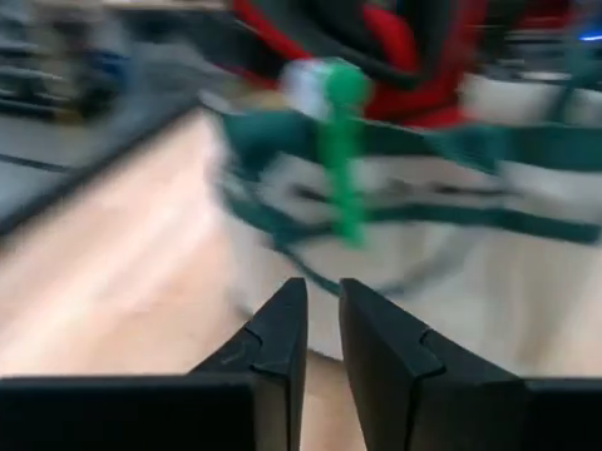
1. Pick the farther one: the spot at pixel (127, 171) or the spot at pixel (375, 397).
the spot at pixel (127, 171)
2. The spot at pixel (70, 154) vs the spot at pixel (128, 327), which is nearer the lens?
the spot at pixel (128, 327)
3. Who is nearer to the camera, the spot at pixel (118, 340) or the spot at pixel (84, 157)?
the spot at pixel (118, 340)
4. Checking: how far is the spot at pixel (164, 371) from my camera right now (centimetres)? No need to be exact.
approx. 25 centimeters
5. What's the spatial distance between the spot at pixel (84, 157) and the spot at pixel (127, 171) (centimetres)? No need to be exact.
approx. 228 centimeters
